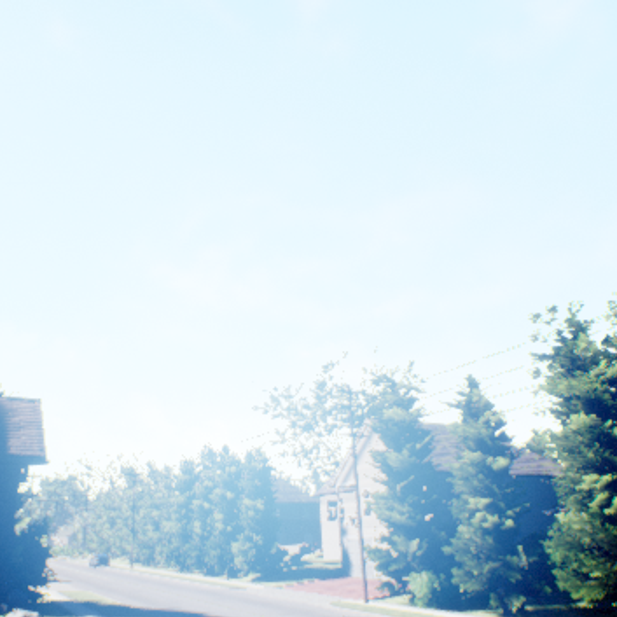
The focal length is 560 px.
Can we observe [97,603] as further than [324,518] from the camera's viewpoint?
No

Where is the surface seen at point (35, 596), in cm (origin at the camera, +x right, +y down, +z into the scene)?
(-1558, 1656, 2842)

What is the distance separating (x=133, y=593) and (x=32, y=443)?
25.8 m

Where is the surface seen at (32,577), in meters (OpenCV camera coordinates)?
(-15.17, 14.85, 27.39)

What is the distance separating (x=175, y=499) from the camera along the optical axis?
187ft

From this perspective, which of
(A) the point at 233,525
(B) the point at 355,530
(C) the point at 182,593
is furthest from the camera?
(A) the point at 233,525

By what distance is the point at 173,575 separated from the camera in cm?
4896

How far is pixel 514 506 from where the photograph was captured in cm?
2597

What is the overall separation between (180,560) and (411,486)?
36776mm

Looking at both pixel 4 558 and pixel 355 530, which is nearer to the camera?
pixel 4 558

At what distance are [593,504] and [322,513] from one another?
35.7m

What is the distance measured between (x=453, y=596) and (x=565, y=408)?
36.6 feet

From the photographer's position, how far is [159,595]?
3333 centimetres

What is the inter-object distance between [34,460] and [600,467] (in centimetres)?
2022

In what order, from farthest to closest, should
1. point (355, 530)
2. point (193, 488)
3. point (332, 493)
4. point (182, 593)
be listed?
point (193, 488) → point (332, 493) → point (355, 530) → point (182, 593)

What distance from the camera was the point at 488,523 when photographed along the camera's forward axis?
2527 cm

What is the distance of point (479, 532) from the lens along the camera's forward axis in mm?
25778

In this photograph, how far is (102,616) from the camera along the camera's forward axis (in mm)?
23575

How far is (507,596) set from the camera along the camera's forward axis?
24072 millimetres

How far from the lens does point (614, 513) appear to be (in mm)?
21303

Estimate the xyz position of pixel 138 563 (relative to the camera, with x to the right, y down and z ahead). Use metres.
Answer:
(-23.04, 34.76, 69.78)

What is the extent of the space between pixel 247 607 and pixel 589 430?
59.4 feet

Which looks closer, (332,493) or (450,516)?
(450,516)
